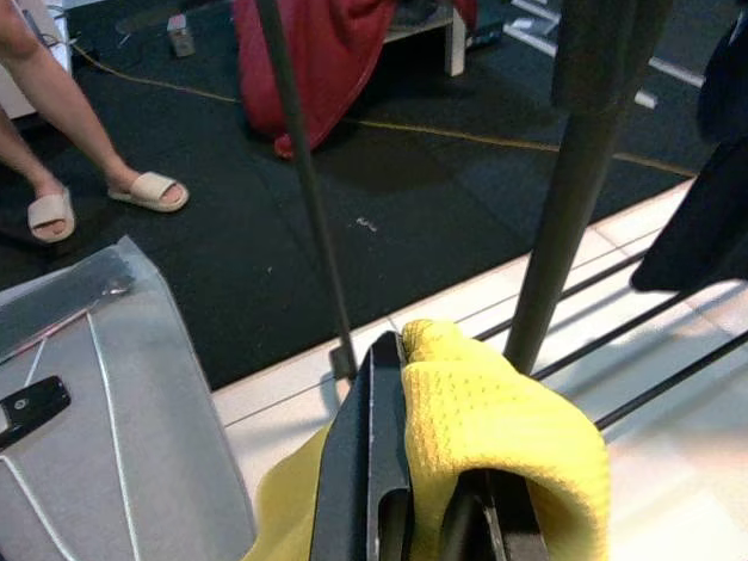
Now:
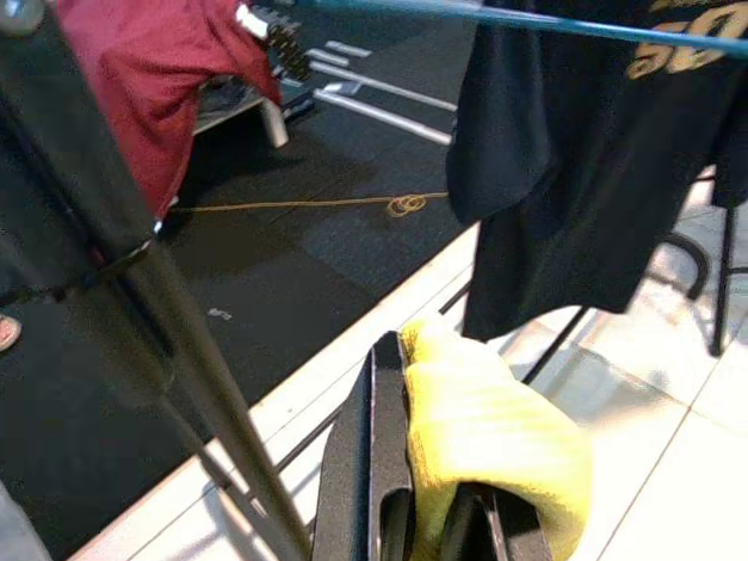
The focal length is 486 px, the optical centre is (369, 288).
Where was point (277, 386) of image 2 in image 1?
[410, 305]
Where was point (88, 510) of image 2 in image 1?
[223, 365]
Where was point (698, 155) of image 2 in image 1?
out of view
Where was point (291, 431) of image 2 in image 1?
hidden
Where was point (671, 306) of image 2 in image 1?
out of view
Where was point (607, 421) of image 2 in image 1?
out of view
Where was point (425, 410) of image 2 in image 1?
on the gripper
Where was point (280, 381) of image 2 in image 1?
[414, 301]
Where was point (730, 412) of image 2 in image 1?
out of view
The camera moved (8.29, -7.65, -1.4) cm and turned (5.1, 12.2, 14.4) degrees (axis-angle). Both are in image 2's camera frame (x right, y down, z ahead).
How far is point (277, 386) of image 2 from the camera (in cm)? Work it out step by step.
Match in image 1: (410, 305)
Lens distortion: small
Corrected for the turn = (410, 305) rotated by (-5.1, -12.2, -14.4) degrees = (316, 351)
Shift in x = 316 - 277 = 39 px
Pixels from centre = 316 - 369 = -53 px
Depth = (focal length * move right - pixels from centre * move ahead) / shift = (486 * 8.29 - (-53) * (-1.4)) / 39 = (4028.94 - 74.2) / 39 = 3954.74 / 39 = 101.4 cm
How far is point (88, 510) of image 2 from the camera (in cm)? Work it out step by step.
Match in image 1: (223, 365)
Lens distortion: small
Corrected for the turn = (223, 365) rotated by (-5.1, -12.2, -14.4) degrees = (130, 471)
Shift in x = 130 - 88 = 42 px
Pixels from centre = 130 - 369 = -239 px
Depth = (focal length * move right - pixels from centre * move ahead) / shift = (486 * 8.29 - (-239) * (-1.4)) / 42 = (4028.94 - 334.6) / 42 = 3694.34 / 42 = 88.0 cm
